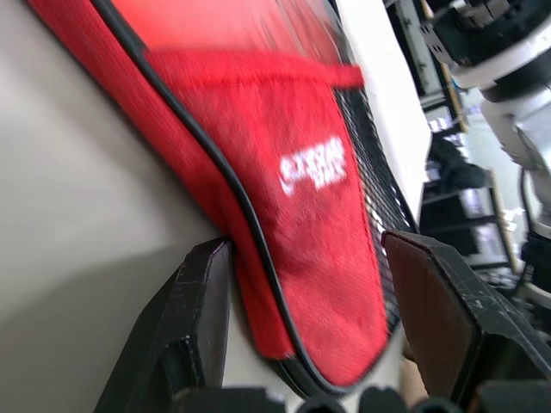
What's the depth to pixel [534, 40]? Around 0.180 m.
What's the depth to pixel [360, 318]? Around 0.136 m.
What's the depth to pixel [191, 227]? Around 0.097 m.
